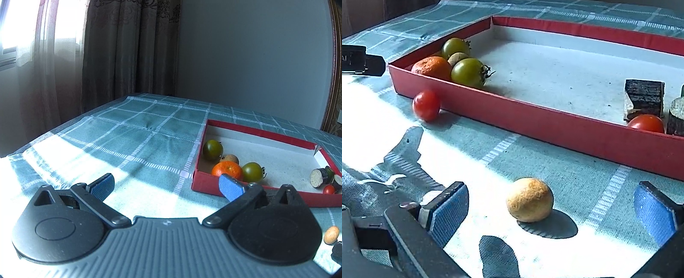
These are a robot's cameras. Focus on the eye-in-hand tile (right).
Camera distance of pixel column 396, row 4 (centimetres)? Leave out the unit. 92.9
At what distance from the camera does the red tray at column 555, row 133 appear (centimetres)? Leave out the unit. 23.2
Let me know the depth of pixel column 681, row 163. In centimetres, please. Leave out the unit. 18.5
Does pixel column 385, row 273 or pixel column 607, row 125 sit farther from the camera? pixel column 607, row 125
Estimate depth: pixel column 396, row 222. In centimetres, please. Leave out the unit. 8.7
